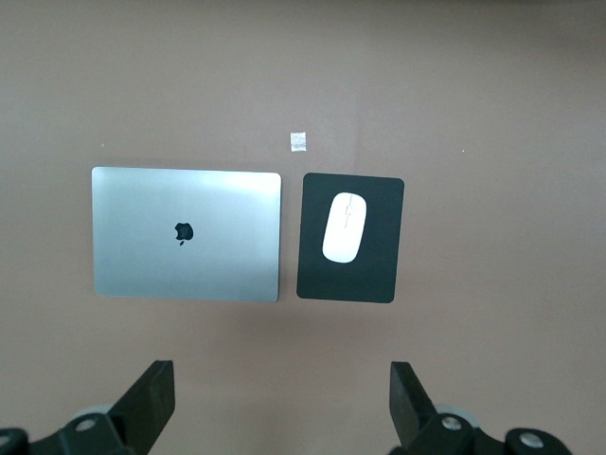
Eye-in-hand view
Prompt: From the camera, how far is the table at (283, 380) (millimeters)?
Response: Roughly 634 mm.

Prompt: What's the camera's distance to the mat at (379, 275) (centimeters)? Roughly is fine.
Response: Estimated at 61 cm.

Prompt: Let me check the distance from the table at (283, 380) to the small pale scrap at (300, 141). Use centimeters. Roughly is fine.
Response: The distance is about 41 cm.

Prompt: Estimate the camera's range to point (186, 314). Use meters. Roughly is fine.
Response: The camera is 0.62 m from point (186, 314).

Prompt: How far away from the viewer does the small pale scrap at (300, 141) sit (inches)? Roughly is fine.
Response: Looks like 23 in.

